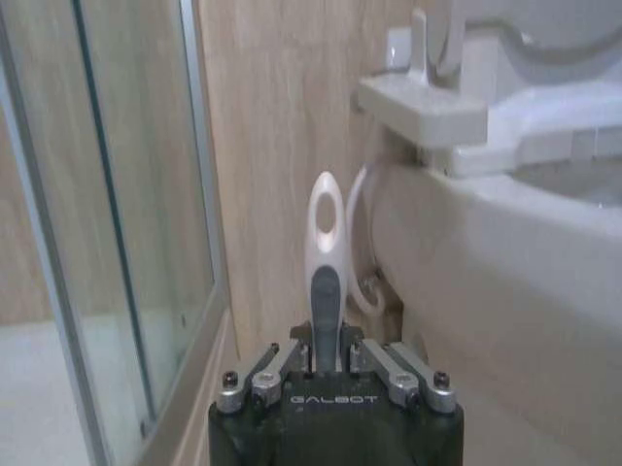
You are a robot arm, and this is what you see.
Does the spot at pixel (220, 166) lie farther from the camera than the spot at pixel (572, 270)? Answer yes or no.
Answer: Yes
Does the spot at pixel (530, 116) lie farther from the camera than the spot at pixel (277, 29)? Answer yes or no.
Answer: No
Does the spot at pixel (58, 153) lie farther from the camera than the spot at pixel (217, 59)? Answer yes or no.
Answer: No
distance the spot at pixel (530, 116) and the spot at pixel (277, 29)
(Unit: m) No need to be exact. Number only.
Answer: 0.48
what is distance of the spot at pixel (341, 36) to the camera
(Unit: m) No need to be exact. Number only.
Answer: 0.67
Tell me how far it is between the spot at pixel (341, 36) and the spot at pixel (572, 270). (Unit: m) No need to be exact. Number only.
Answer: 0.55
